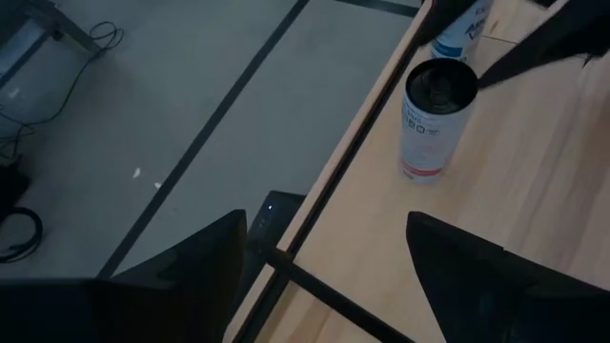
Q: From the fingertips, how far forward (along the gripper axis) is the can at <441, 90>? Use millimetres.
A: Around 154 mm.
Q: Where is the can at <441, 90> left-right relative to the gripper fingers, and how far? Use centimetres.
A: 9.5 cm right.
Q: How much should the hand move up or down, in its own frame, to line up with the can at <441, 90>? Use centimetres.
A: 3.5 cm up.
